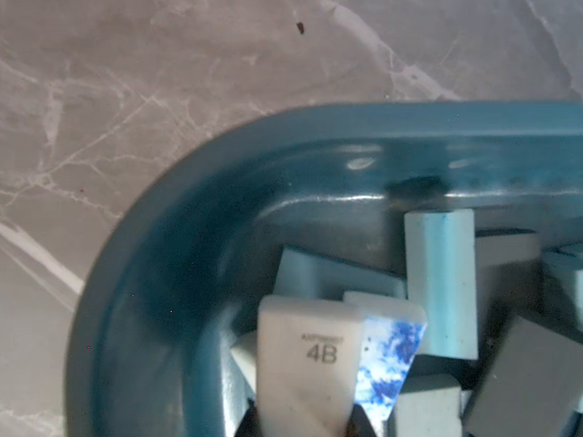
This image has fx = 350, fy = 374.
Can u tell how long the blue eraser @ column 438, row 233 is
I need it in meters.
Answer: 0.04
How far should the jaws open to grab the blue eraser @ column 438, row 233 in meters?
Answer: 0.02
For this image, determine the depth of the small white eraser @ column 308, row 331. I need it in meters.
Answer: 0.08
